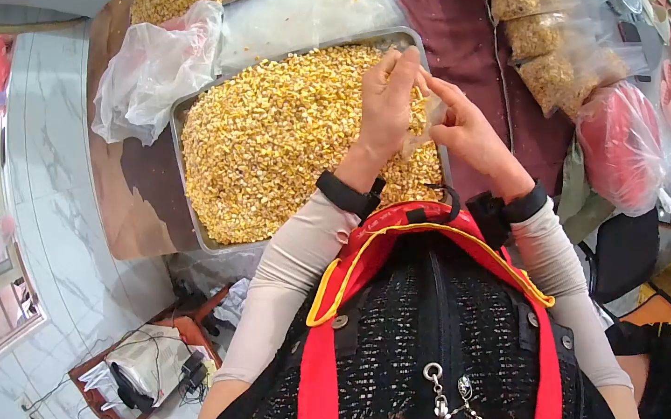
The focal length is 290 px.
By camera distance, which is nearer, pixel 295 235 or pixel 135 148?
pixel 295 235

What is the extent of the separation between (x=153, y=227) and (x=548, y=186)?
1.038 m

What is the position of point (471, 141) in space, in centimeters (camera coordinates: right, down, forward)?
(14.2, -7.3, 27.1)

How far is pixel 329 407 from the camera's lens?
0.447ft

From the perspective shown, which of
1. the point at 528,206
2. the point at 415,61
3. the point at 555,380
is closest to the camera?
the point at 555,380

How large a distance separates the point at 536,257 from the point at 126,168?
3.227 feet

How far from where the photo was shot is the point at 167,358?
3.183 feet

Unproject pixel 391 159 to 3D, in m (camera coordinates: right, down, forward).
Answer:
(0.107, -0.097, 0.537)

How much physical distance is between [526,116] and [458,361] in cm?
59.5

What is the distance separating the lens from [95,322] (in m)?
0.980

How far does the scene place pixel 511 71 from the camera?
50.3 centimetres

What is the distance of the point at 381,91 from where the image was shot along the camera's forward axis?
25.1 centimetres

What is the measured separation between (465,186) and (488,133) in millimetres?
321

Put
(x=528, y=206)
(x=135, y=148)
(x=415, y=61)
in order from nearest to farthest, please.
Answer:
(x=415, y=61) → (x=528, y=206) → (x=135, y=148)

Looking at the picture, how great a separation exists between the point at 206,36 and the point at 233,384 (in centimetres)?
66.6

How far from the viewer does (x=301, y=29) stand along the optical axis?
0.505 meters

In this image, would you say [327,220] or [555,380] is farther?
[327,220]

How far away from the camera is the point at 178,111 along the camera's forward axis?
608 millimetres

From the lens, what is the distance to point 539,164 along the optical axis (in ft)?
1.704

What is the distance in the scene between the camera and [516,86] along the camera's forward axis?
1.664ft

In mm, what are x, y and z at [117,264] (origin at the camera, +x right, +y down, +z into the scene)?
(-1193, 278, 1196)

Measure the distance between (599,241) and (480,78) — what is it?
86.8 cm

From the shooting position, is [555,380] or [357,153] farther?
[357,153]
